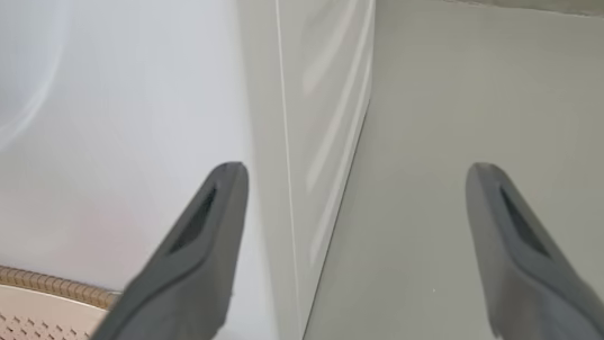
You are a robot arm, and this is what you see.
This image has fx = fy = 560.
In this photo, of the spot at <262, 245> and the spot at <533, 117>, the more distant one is the spot at <533, 117>.
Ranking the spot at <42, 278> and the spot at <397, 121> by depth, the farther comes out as the spot at <397, 121>.
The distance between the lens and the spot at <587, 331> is 6.9 centimetres.
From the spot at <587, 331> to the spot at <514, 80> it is 84.9 centimetres.
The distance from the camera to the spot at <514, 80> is 84.7 centimetres.
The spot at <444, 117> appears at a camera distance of 78.2 centimetres.
